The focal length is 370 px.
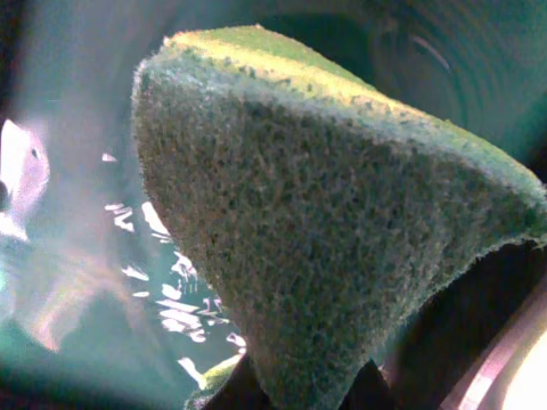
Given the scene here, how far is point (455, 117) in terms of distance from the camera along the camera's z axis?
0.418 ft

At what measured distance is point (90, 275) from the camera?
16.2 centimetres

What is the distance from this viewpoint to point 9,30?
123 millimetres

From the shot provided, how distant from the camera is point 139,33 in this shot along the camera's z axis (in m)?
0.125

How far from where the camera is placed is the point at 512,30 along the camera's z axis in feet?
0.380

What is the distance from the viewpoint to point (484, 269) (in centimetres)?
14.5

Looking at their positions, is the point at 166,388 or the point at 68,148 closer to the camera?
the point at 68,148

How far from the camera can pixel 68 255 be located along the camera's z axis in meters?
0.159

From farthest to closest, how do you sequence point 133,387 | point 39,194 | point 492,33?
point 133,387, point 39,194, point 492,33

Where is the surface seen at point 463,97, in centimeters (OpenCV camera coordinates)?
(6.7, -3.8, 12.5)

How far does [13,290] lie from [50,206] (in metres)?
0.047

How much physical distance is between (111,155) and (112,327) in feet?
0.265

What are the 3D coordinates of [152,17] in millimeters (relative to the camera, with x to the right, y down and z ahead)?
(-39, -61, 123)

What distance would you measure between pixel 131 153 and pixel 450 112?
0.383ft

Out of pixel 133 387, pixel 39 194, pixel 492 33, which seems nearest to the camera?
pixel 492 33

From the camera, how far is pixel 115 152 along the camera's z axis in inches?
5.55

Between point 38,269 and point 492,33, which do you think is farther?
point 38,269

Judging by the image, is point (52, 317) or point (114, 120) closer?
point (114, 120)

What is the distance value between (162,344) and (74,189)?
0.079m

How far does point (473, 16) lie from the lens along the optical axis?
11.6cm

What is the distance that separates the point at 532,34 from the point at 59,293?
0.209 m

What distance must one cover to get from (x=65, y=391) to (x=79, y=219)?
0.097m

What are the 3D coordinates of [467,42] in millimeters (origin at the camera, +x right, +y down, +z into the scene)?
(65, -55, 118)
